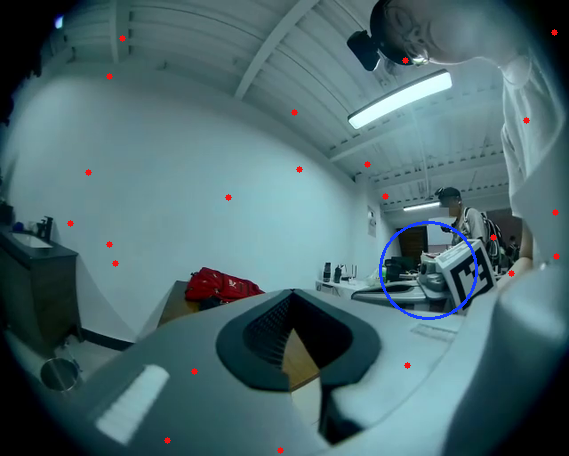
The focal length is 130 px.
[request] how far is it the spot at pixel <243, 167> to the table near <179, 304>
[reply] 1.18 metres
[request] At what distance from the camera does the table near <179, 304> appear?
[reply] 0.50 metres
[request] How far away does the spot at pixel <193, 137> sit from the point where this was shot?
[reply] 0.89 metres
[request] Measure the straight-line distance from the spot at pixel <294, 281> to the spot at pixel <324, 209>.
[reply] 1.05 metres
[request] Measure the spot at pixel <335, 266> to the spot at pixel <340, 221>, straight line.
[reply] 0.73 metres
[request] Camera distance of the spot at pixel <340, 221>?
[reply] 2.09 metres
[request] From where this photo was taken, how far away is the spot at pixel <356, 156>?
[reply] 2.10 metres
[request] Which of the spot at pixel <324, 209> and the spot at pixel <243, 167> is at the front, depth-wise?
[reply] the spot at pixel <243, 167>
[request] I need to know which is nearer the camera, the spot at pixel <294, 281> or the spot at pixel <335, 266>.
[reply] the spot at pixel <294, 281>
